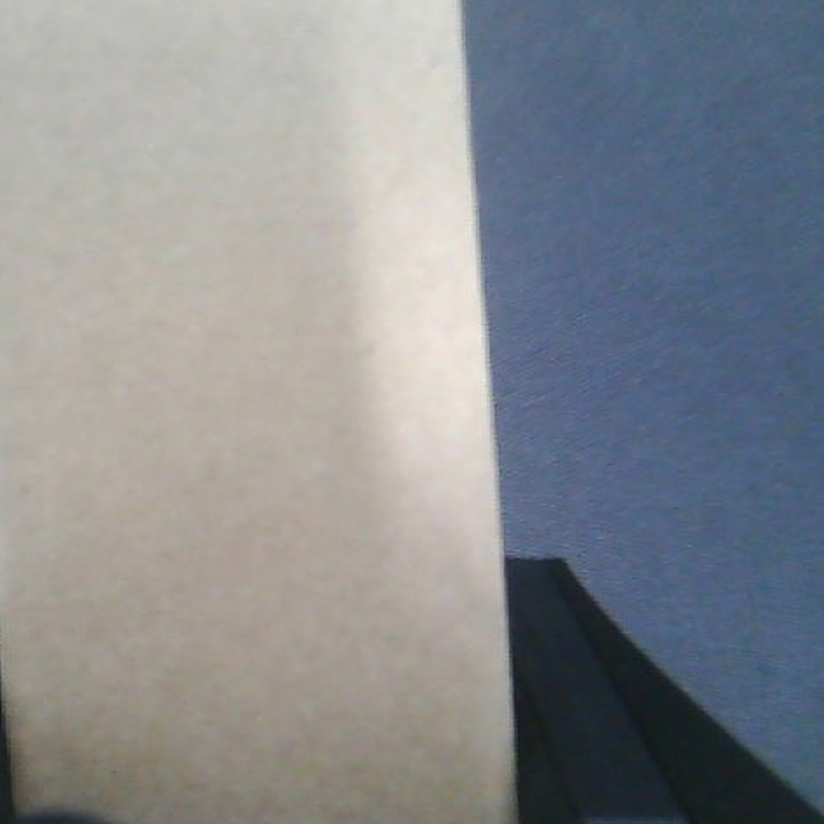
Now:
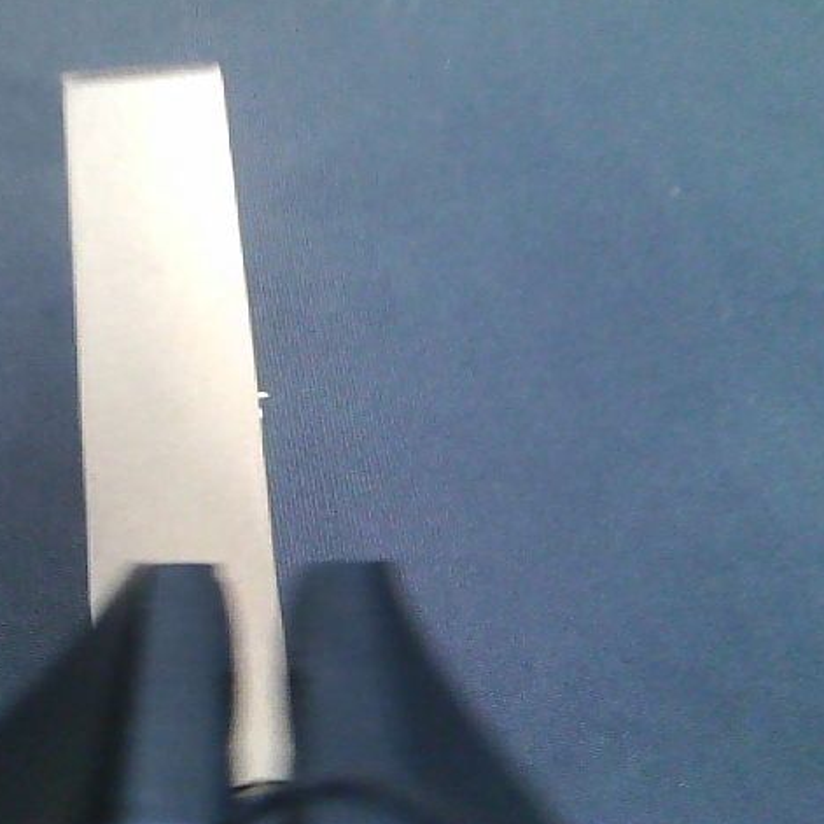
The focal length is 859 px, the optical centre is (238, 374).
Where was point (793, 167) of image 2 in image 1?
out of view
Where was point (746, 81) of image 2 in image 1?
out of view
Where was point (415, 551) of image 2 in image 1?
[603, 481]
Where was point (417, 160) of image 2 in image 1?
out of view
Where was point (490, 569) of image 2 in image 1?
[716, 509]
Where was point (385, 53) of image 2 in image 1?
out of view
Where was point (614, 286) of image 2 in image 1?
out of view
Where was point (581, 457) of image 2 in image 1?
out of view
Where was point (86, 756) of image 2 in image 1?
on the gripper
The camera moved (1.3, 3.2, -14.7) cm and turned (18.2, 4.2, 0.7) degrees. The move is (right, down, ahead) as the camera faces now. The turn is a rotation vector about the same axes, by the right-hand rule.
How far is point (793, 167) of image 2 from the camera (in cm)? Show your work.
Same point in image 1: out of view, so can't triangulate
Depth ≈ 47.4 cm
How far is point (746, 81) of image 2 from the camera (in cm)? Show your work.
Same point in image 1: out of view, so can't triangulate
Depth ≈ 49.1 cm
